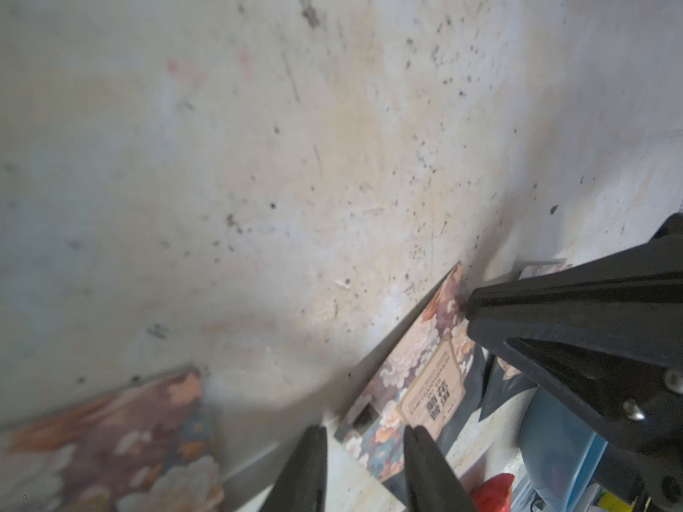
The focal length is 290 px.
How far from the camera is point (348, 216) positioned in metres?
0.079

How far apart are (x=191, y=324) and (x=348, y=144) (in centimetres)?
5.4

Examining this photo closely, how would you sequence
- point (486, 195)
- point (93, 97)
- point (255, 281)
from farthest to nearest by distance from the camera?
point (486, 195) > point (255, 281) > point (93, 97)

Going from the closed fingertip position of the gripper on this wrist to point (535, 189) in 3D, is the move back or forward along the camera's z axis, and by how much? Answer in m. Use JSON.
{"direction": "forward", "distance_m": 0.042}

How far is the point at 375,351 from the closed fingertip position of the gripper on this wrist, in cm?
2.5

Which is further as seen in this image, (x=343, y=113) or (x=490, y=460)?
(x=490, y=460)

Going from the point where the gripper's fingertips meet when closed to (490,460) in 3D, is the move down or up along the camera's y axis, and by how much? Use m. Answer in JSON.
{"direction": "down", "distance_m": 0.085}

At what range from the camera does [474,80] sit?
0.307ft

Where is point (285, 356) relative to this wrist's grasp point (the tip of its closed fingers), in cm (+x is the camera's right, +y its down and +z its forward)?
(-2.1, -2.9, -1.4)

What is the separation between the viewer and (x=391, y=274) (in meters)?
0.093

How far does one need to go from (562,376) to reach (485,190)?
73 millimetres

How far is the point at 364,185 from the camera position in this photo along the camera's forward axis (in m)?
0.079

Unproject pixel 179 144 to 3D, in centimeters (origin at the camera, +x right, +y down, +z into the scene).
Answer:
(-2.9, -1.9, 5.5)

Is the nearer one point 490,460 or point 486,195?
point 486,195

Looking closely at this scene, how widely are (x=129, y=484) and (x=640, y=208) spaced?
398mm

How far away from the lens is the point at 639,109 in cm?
18.8

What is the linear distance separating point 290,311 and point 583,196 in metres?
0.195

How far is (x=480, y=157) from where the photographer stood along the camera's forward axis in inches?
4.11

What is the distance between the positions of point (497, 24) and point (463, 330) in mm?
107

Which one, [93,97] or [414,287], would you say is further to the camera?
[414,287]

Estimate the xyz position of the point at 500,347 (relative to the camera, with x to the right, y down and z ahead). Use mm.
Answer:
(65, 35, 112)

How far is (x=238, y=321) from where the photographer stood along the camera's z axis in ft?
0.225

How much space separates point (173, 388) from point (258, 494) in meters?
0.046

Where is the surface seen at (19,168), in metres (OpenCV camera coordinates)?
(-0.047, -0.012, 0.045)

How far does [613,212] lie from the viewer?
21.5 cm

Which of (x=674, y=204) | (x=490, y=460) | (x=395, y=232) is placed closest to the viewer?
(x=395, y=232)

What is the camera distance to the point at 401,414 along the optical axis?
0.376 feet
